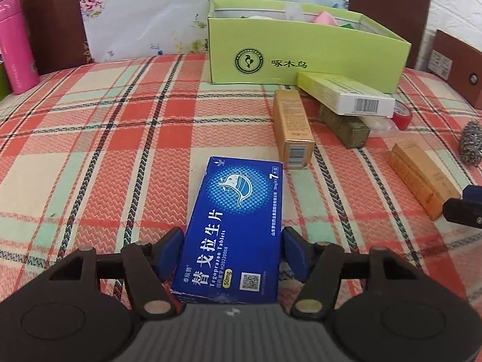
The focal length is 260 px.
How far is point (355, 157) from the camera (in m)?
0.22
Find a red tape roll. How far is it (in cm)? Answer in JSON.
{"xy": [402, 117], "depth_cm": 26.0}
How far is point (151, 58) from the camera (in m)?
0.39
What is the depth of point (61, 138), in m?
0.24
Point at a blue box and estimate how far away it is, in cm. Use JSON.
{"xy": [229, 261], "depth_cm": 12.7}
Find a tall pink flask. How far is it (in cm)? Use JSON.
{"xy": [24, 73], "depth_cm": 33.9}
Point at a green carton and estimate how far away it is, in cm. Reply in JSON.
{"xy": [248, 50], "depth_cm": 28.1}
